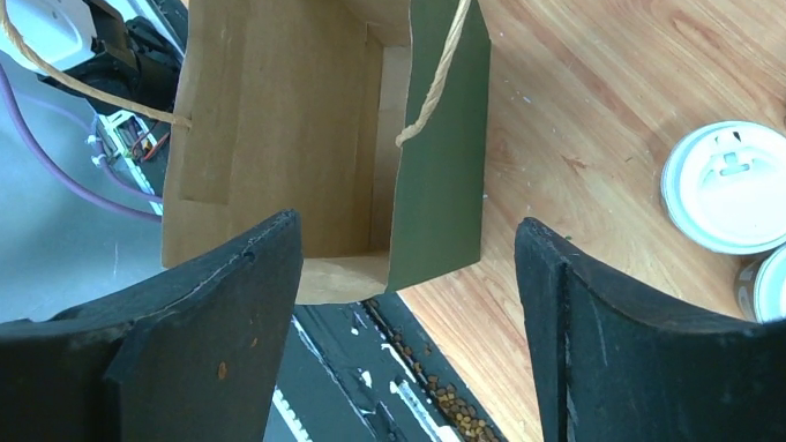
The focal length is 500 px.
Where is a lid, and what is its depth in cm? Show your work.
Location: (735, 181)
Edge pixels: (729, 121), (745, 253)
Size in the image = √((745 - 729)² + (253 - 121)²) = 133 px
Physical size ≈ 8.7 cm
Distance = focal length × physical size / size in the image = 500 × 8.7 / 133 = 32.7 cm
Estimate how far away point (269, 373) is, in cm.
12.0
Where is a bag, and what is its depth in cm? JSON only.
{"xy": [324, 40], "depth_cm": 37.9}
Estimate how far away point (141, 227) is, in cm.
54.5
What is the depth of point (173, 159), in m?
0.242
